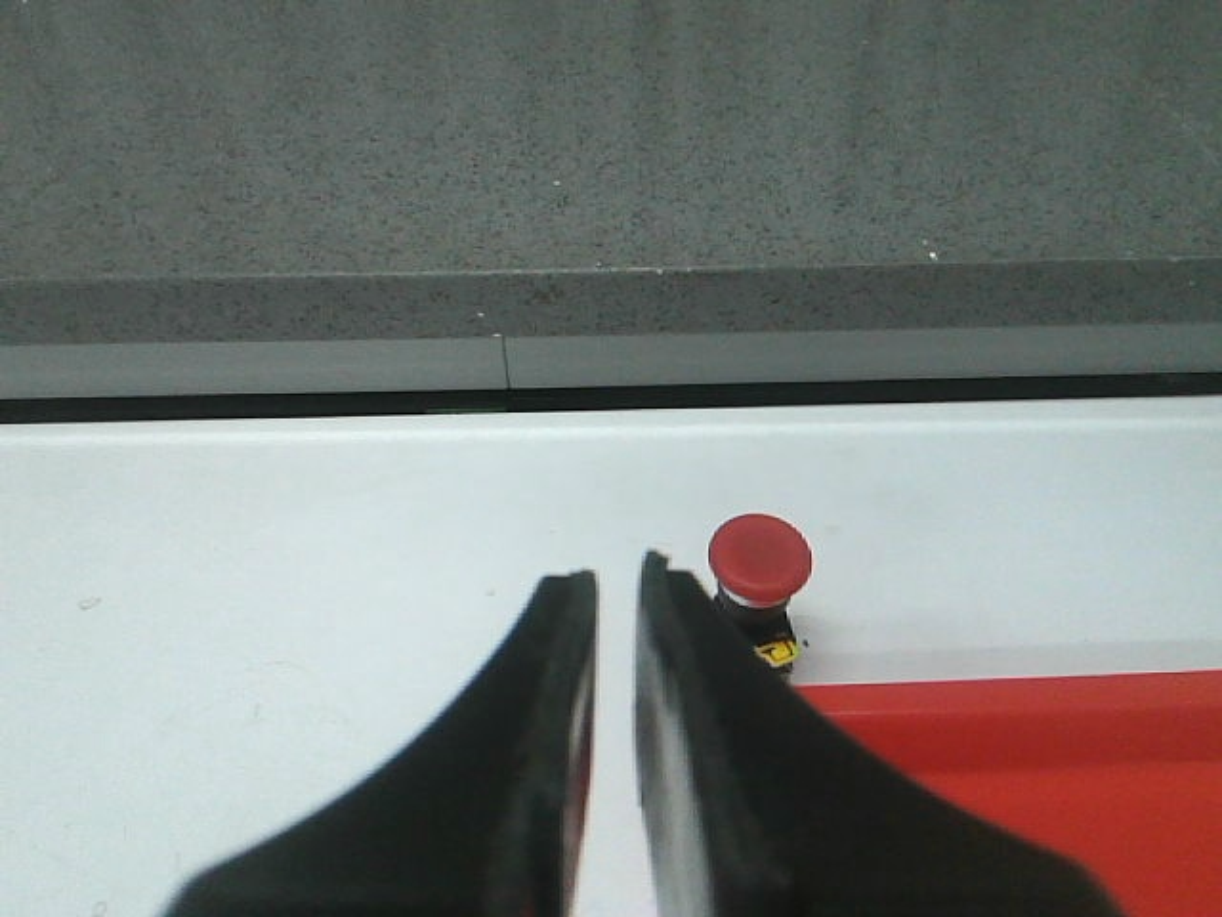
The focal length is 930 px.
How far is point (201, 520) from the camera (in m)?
0.460
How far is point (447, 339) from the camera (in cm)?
47.6
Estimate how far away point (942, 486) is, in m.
0.466
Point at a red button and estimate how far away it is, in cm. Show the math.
Pixel: (760, 562)
Opposite edges: (739, 516), (782, 601)
Size in pixels = √((782 − 739)² + (601 − 516)²) = 95 px
Physical size ≈ 3.7 cm
Depth = focal length × physical size / size in pixels = 930 × 3.7 / 95 = 36.2 cm
